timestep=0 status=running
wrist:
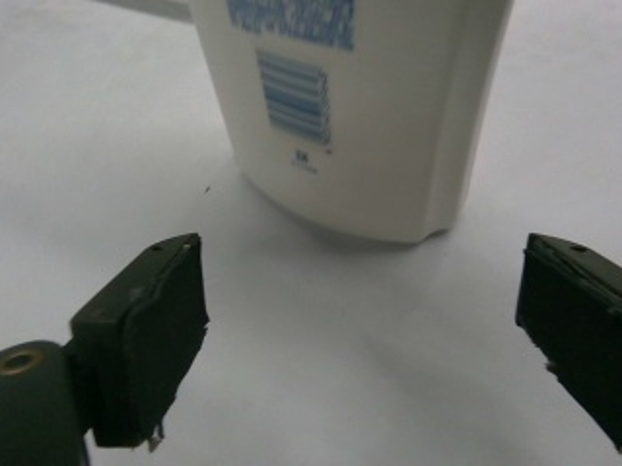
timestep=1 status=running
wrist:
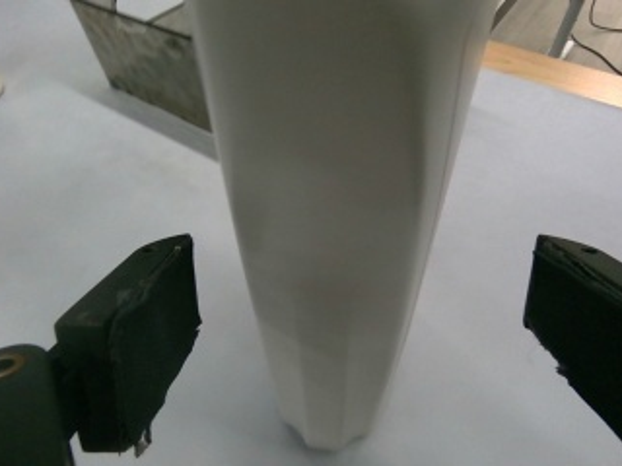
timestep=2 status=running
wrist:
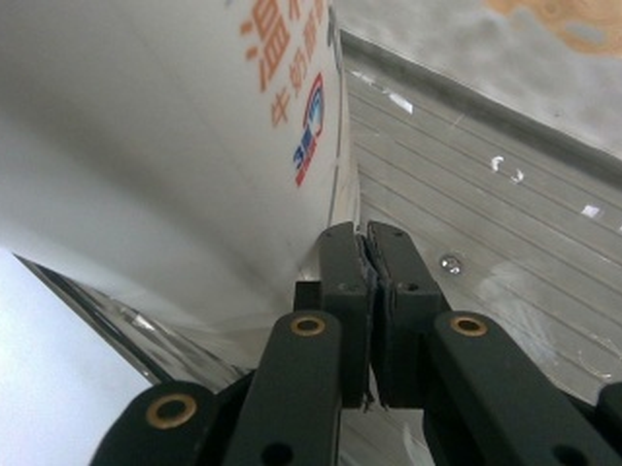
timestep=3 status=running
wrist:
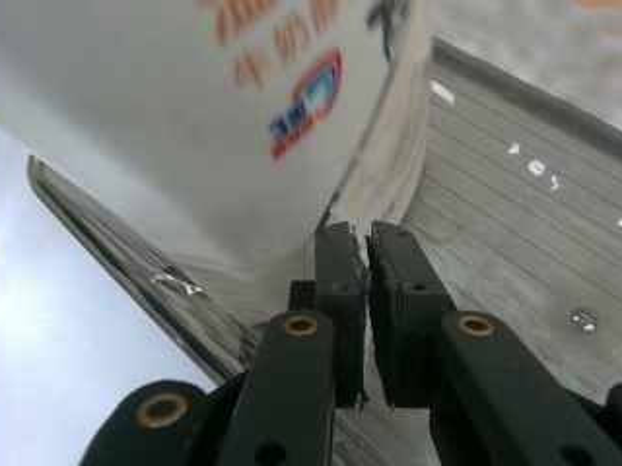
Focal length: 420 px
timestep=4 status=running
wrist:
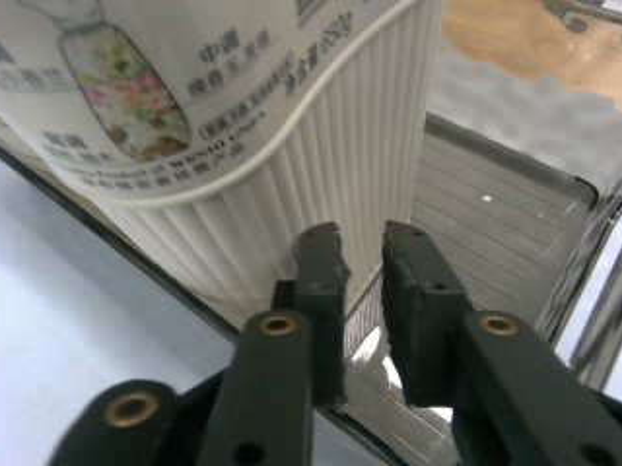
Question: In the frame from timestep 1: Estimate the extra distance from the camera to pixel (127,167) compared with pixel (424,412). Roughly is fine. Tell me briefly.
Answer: About 11 centimetres further away.

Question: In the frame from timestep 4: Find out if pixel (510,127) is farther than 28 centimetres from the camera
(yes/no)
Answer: No

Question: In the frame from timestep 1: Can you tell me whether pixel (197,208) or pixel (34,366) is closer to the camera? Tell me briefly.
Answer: Pixel (34,366).

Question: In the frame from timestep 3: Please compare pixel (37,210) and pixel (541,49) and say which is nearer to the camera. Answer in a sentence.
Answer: The nearer one is pixel (541,49).

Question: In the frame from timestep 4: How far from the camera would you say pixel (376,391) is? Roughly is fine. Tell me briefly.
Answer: Looks like 16 centimetres.

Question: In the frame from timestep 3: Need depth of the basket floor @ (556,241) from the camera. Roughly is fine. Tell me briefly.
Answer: Depth: 15 centimetres.

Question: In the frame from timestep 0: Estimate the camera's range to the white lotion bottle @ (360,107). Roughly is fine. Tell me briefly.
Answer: Depth: 11 centimetres.

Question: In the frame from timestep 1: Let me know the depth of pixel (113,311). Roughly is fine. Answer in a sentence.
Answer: The depth is 7 centimetres.

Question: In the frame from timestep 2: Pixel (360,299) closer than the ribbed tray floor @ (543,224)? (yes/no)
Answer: Yes

